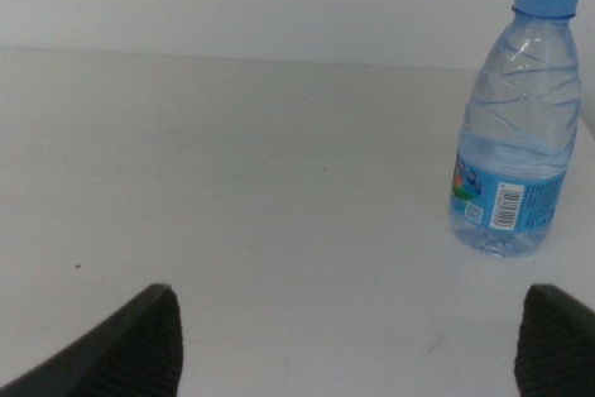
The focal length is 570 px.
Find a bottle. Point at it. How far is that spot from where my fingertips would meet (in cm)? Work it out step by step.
Where the fingertips would meet: at (355, 321), depth ≈ 11.9 cm
Bottle: at (518, 119), depth ≈ 31.8 cm
Forward = object depth − fingertip depth = 31.8 − 11.9 = 19.9 cm
Right of the fingertips ≈ 10.2 cm
Down from the fingertips ≈ -5.9 cm
Distance = √(forward² + right² + down²) = √(19.9² + 10.2² + (-5.9)²) = 23.1 cm
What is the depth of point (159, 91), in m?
0.554
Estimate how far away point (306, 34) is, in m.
0.620
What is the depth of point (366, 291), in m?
0.338
